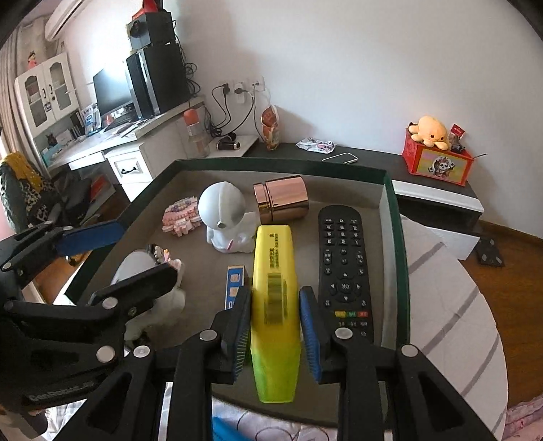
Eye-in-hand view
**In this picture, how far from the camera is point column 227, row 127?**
1167 mm

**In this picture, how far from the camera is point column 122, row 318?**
76 mm

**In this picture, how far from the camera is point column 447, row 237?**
771 mm

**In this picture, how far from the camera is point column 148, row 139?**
790 mm

